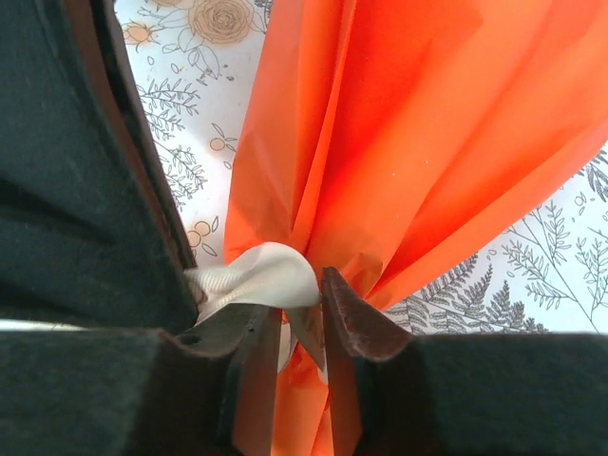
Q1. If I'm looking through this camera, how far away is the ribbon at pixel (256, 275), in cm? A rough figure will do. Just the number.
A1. 11

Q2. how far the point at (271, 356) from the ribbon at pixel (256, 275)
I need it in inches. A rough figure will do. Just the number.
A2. 1

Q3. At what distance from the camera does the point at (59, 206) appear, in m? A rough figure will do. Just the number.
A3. 0.07

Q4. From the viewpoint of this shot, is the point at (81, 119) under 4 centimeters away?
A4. no

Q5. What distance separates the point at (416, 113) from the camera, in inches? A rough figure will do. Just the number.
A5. 6

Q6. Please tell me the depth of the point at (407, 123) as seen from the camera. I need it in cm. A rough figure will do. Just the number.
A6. 15

